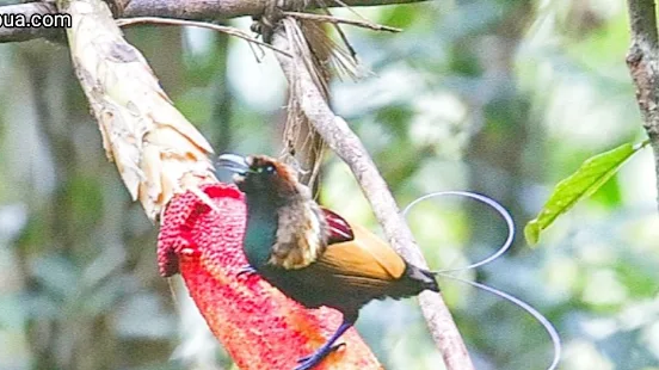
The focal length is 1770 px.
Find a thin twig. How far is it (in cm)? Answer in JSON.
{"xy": [197, 24], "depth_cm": 146.7}
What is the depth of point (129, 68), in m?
1.382
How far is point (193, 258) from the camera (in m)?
1.270
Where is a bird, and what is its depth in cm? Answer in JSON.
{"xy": [315, 250], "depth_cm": 115.0}
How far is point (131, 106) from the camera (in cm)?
134.9
